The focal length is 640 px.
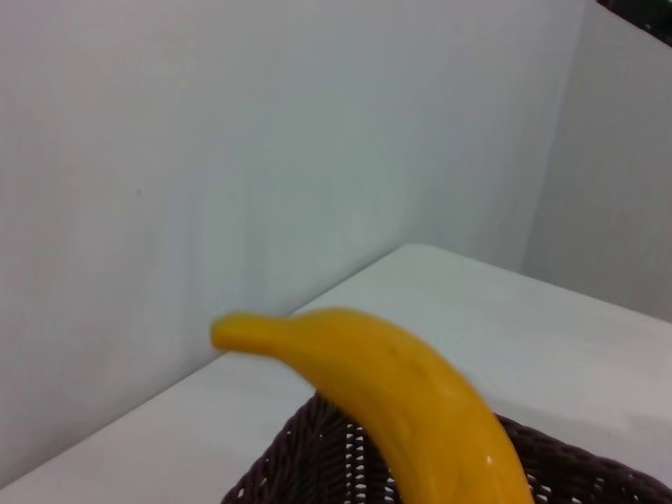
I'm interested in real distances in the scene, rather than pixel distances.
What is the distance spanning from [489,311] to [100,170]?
0.42 m

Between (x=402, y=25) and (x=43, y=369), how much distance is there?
0.43m

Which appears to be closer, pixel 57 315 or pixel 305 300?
pixel 57 315

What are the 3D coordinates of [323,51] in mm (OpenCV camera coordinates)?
(-4, -165, 521)

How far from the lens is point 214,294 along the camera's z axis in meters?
0.51

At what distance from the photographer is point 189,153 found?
438 millimetres

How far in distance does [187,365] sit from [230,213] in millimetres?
131

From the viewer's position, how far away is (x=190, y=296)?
19.26 inches

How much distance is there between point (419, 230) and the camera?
803 mm

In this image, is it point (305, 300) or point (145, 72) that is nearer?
point (145, 72)

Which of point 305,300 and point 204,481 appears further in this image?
point 305,300

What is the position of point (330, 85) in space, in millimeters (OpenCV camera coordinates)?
(1, -144, 544)

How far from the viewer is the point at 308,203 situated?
1.896ft

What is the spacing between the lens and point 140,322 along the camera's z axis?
1.508 ft

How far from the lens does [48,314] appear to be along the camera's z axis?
0.39 m

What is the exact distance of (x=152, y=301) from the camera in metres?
0.46

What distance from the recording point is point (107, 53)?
0.36 m

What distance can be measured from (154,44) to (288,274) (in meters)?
0.26

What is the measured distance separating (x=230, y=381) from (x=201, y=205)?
144 mm

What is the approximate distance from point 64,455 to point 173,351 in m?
0.11

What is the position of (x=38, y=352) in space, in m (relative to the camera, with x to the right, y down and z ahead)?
(-0.178, 0.060, 0.396)
